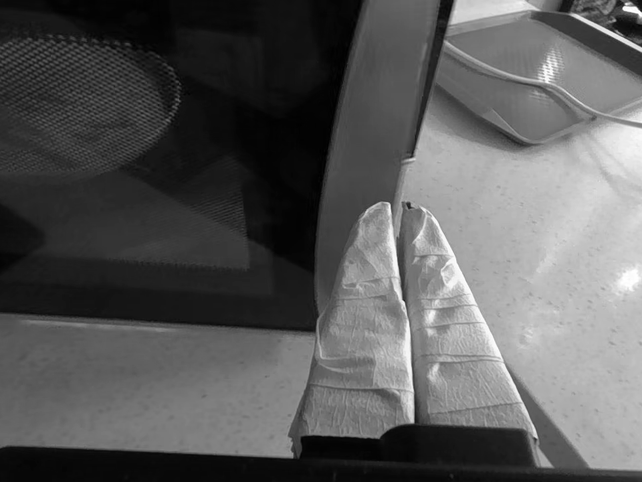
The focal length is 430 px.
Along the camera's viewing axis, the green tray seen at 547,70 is 68.1 cm out.
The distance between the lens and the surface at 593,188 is 49.4 cm.
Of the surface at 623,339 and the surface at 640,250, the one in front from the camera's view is the surface at 623,339.
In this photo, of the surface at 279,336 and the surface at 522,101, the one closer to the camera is the surface at 279,336.
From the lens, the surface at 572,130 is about 57.0 cm away.
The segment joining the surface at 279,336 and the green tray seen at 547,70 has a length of 63.1 cm.
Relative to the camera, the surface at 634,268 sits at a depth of 41.9 cm.
